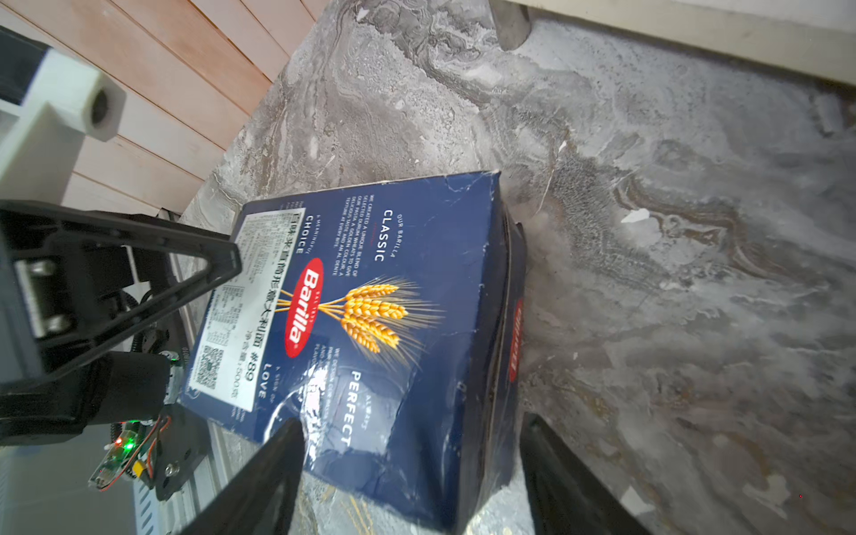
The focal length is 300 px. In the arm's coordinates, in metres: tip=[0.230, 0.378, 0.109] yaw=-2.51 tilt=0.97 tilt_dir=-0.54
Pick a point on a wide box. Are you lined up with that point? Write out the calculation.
Wide box: at (361, 333)
Spot straight below the gripper: (433, 426)
Error right in the picture ~ -0.036 m
Error up in the picture ~ 0.036 m
Picture right, in the arm's axes = (cos(yaw), sin(yaw)) = (cos(-2.51), sin(-2.51)) = (-0.807, -0.590)
Picture up, in the arm's axes = (-sin(yaw), cos(yaw)) = (0.590, -0.807)
Move = error right * picture right + error up * picture up = -0.036 * (-0.807, -0.590) + 0.036 * (0.590, -0.807) = (0.050, -0.008) m
New position = tip + move = (0.230, 0.378) + (0.050, -0.008) = (0.280, 0.370) m
Length of the move = sqrt(0.050**2 + (-0.008)**2) = 0.051 m
Lined up (within 0.02 m)? 0.051 >= 0.02, so no
